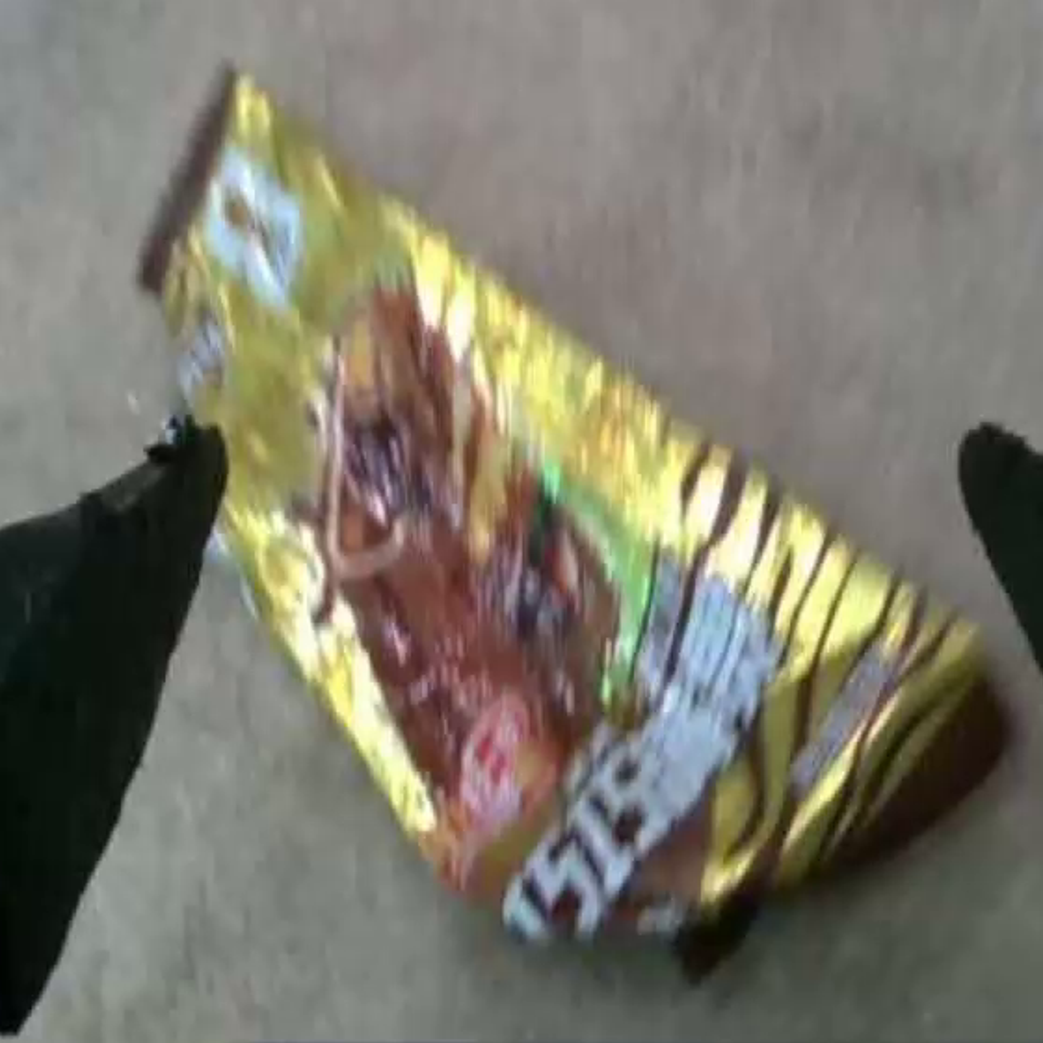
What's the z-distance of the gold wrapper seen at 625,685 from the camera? Roughly 148 mm
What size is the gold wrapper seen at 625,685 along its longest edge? Roughly 169 mm
